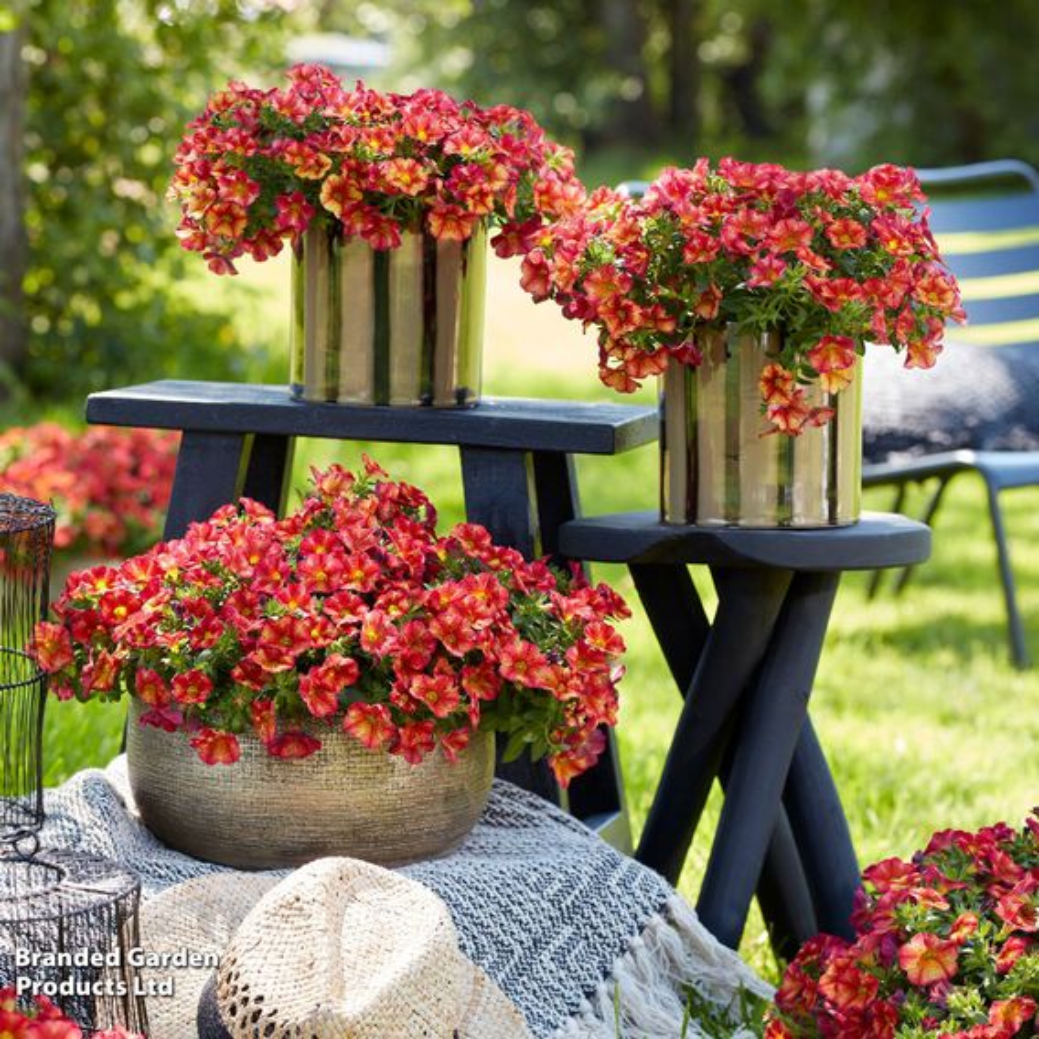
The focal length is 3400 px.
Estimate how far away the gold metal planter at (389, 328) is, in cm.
433.3
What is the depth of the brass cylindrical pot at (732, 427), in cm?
404.3
